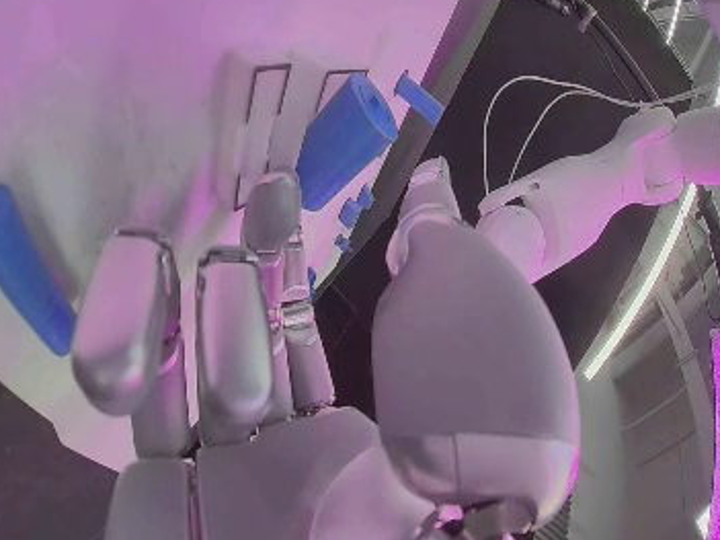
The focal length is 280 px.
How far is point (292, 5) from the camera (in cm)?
9.3
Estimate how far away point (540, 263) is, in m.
0.292
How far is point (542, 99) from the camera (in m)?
0.538
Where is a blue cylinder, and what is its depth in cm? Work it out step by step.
Location: (343, 140)
Opposite edges: (314, 120), (363, 169)
Apparent span = sqrt((363 - 314)**2 + (169 - 120)**2) = 69 px
Real span ~ 3.1 cm
Distance from the camera = focal length * real span / apparent span = 280 * 3.1 / 69 = 12.6 cm
